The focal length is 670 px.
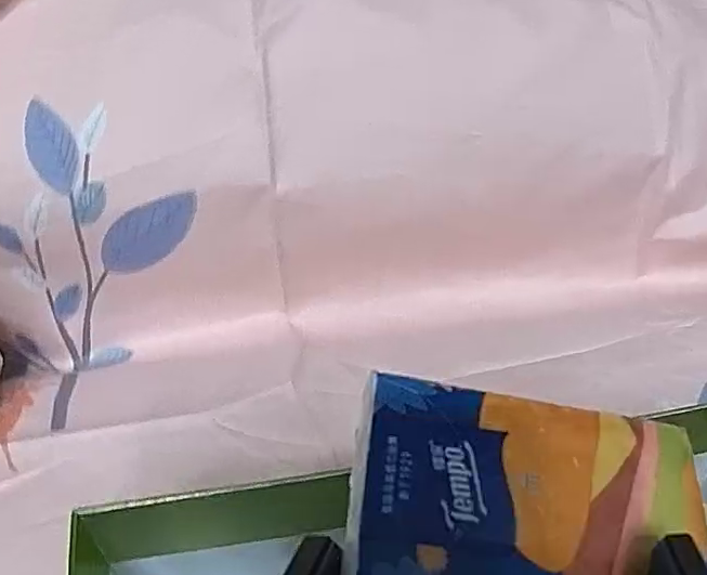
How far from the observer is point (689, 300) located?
0.401 meters

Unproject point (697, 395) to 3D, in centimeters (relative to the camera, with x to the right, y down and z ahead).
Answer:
(18.7, 5.7, 32.4)

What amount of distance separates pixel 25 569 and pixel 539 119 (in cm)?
34.5

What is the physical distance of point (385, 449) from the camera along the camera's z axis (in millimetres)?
115

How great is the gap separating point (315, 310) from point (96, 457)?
0.510 ft

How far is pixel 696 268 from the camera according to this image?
422 millimetres

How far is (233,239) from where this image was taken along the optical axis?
0.352 metres

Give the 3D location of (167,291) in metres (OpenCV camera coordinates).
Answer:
(-0.105, 0.000, 0.364)

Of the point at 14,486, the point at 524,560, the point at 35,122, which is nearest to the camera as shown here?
the point at 524,560

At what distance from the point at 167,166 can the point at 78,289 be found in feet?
0.284

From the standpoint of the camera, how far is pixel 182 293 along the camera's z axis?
36.6cm

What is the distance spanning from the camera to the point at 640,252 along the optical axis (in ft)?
1.369

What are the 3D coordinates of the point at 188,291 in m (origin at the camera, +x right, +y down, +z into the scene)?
(-0.093, 0.001, 0.365)

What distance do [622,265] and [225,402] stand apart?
0.888 feet

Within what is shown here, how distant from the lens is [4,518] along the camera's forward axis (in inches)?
10.19

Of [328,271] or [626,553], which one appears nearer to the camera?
[626,553]

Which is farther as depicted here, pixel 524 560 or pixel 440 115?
pixel 440 115

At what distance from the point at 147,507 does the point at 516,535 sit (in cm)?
13.4

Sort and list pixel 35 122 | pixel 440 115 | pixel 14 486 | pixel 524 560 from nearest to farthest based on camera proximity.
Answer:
pixel 524 560, pixel 14 486, pixel 35 122, pixel 440 115

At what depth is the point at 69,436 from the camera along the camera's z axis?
0.296 meters

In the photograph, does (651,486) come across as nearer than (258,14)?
Yes

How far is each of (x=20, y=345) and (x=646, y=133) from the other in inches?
15.62

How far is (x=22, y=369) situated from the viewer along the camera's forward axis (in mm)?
351
